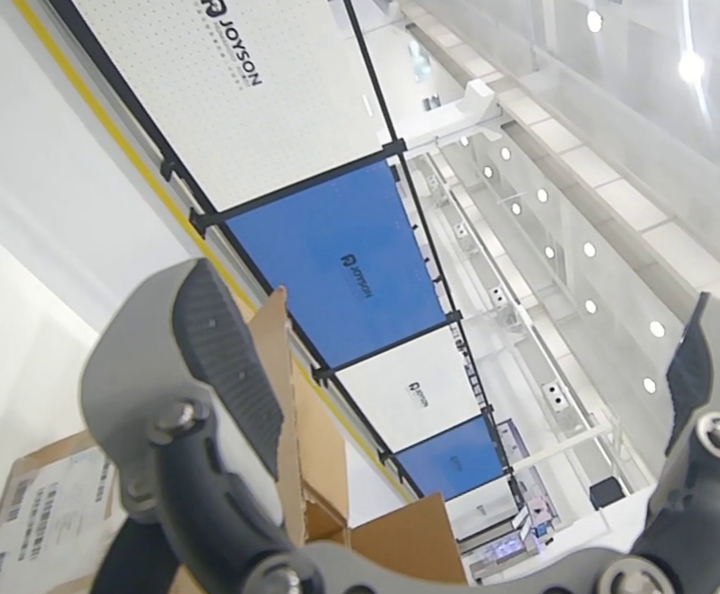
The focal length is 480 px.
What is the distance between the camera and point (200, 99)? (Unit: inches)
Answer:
90.6 inches.
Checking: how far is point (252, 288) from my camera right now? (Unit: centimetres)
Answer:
306.6 centimetres.
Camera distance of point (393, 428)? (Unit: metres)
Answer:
4.186 metres.
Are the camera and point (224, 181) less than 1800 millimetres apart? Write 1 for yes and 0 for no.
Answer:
0
